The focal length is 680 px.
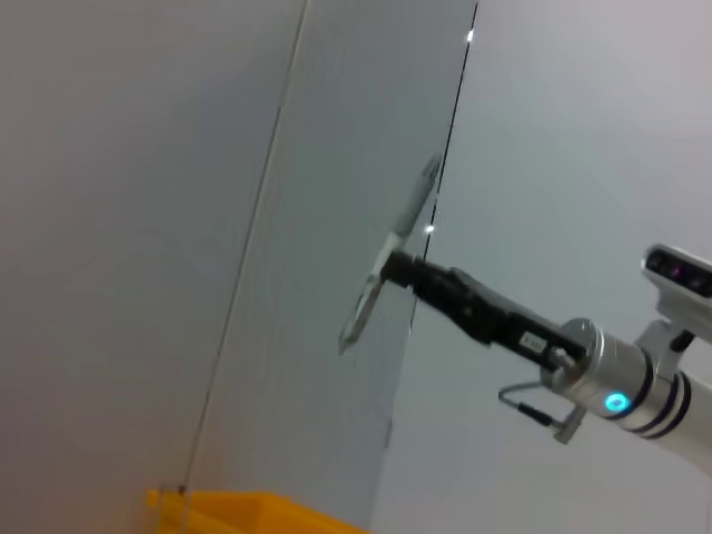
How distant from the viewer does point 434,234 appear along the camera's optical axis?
1007 millimetres

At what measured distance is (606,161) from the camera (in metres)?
0.92

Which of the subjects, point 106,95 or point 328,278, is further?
point 328,278

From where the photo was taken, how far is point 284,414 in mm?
732

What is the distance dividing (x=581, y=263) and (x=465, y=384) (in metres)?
0.22

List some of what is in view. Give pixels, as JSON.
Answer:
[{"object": "silver pen", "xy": [415, 206]}]

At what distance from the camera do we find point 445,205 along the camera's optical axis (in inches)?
39.85

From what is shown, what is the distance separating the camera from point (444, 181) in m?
1.02

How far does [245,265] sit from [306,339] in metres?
0.14

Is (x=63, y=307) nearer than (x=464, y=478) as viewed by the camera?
Yes

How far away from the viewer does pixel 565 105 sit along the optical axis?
967mm

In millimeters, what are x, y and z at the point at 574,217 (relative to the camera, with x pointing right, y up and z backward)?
(306, 70, -921)

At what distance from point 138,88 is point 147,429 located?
27.4 cm

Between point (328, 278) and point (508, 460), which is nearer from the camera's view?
point (328, 278)

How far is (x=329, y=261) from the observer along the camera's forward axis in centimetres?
78.0

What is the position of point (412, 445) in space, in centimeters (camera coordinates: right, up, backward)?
(8.8, -24.4, -94.0)

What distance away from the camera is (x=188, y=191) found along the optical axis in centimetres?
57.6

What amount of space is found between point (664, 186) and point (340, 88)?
0.44 m
